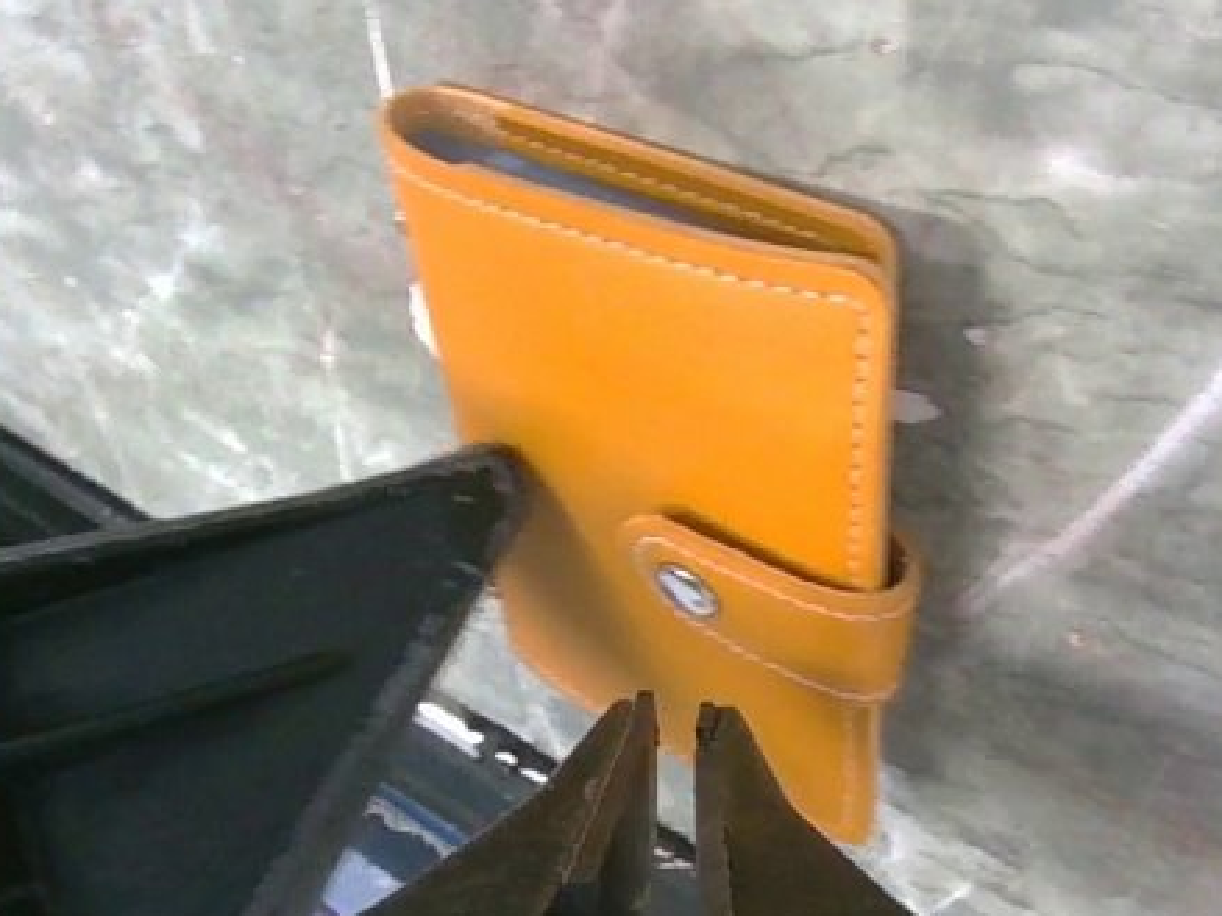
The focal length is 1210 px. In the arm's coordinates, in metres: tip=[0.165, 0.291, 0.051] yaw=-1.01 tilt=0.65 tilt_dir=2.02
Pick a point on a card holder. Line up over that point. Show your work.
Card holder: at (658, 296)
Where the gripper would land: (763, 627)
Error right in the image ≈ -0.016 m
Error up in the image ≈ 0.044 m
Image right, in the arm's axes = (cos(yaw), sin(yaw)) = (cos(-1.01), sin(-1.01)) = (0.532, -0.847)
Image up, in the arm's axes = (-sin(yaw), cos(yaw)) = (0.847, 0.532)
Move = error right × image right + error up × image up = -0.016 × (0.532, -0.847) + 0.044 × (0.847, 0.532) = (0.029, 0.037) m
Goal = tip + move = (0.165, 0.291) + (0.029, 0.037) = (0.194, 0.328) m
Distance to move = √(0.029² + 0.037²) = 0.047 m
Lined up before moving (within 0.02 m)? 0.047 ≥ 0.02, so no
